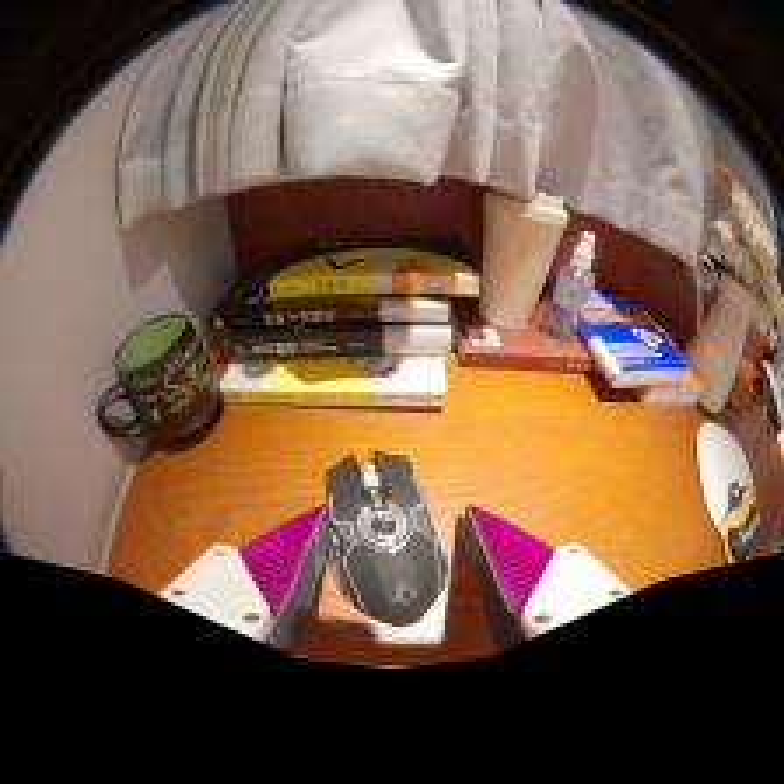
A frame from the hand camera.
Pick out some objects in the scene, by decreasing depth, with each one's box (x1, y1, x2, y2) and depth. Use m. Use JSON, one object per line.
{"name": "book", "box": [455, 298, 598, 374], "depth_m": 0.311}
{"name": "book", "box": [578, 284, 690, 388], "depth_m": 0.286}
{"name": "book", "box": [210, 262, 452, 332], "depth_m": 0.282}
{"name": "book", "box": [266, 234, 480, 301], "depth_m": 0.281}
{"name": "book", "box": [224, 326, 455, 360], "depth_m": 0.271}
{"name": "book", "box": [220, 357, 448, 410], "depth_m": 0.265}
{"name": "clear spray bottle", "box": [542, 231, 595, 346], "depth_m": 0.261}
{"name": "white cup with lid", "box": [480, 189, 570, 329], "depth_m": 0.249}
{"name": "black mug", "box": [98, 315, 220, 441], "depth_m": 0.185}

